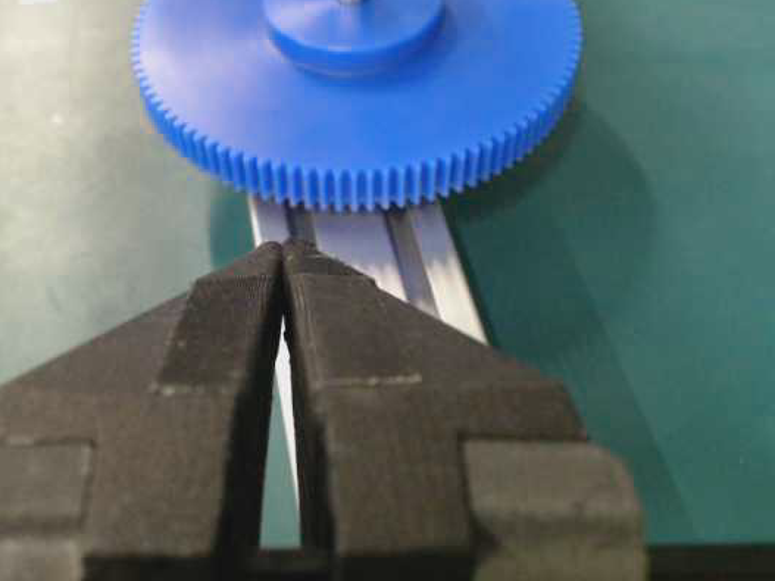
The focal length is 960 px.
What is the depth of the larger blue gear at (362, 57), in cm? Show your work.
Real span ≈ 14.3 cm
Opposite edges: (136, 69), (580, 47)
Span in pixels = √((580 - 136)² + (69 - 47)²) = 445 px
Distance = focal length × real span / span in pixels = 960 × 14.3 / 445 = 30.8 cm
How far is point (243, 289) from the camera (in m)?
0.130
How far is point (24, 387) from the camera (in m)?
0.087
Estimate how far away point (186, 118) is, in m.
0.293
